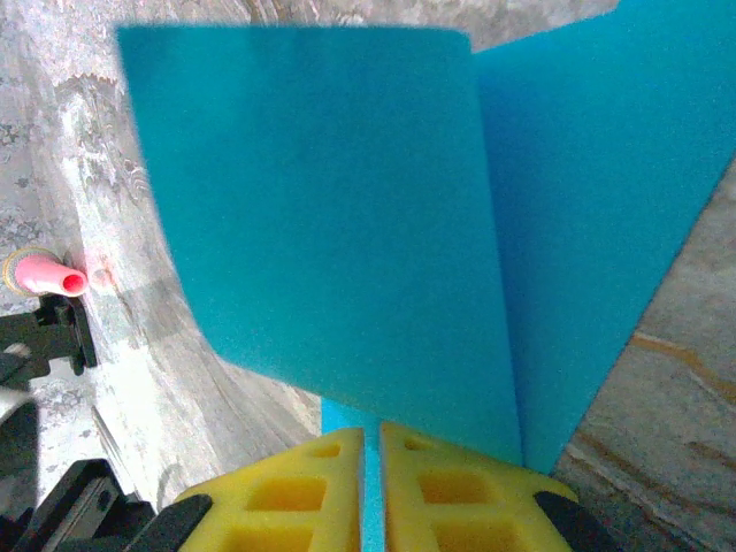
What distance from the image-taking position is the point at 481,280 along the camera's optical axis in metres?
0.061

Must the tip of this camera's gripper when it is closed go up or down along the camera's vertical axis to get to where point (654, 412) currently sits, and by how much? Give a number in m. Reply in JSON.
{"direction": "up", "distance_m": 0.019}

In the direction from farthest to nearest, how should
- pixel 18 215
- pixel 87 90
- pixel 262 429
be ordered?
pixel 18 215
pixel 87 90
pixel 262 429

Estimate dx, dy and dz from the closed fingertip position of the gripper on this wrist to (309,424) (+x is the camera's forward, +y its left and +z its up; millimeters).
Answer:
(32, 18, -6)

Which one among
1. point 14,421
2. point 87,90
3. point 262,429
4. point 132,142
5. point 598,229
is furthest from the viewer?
point 87,90

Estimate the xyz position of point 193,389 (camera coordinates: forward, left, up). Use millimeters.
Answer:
(207, 81, -52)

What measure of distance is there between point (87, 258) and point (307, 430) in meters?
0.317

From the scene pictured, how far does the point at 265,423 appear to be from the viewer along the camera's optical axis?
0.494 ft

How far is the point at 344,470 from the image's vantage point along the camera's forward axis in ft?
0.231

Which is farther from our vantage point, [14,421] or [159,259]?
[159,259]

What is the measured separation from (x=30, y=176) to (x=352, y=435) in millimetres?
632

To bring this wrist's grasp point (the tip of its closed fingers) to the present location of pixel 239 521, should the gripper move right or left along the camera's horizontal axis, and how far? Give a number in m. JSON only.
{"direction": "left", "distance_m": 0.018}

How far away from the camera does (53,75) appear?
0.980 ft

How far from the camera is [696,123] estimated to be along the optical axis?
1.75 inches

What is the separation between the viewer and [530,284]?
0.060 metres

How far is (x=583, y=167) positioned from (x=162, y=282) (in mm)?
197

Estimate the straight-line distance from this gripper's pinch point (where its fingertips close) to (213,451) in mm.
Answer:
141

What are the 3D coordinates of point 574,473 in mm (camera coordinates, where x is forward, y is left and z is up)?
(65, -30, -29)

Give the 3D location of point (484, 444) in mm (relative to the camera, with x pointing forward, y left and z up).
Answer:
(72, -18, -27)

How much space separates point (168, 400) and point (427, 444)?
0.213 meters

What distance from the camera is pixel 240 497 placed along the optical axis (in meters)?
0.064

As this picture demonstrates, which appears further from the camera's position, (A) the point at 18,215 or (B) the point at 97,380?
(A) the point at 18,215

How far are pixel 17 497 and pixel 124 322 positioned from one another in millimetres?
211

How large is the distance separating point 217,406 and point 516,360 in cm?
15.4

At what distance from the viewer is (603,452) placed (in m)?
0.061

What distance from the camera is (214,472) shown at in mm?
212

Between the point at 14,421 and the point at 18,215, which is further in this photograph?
the point at 18,215
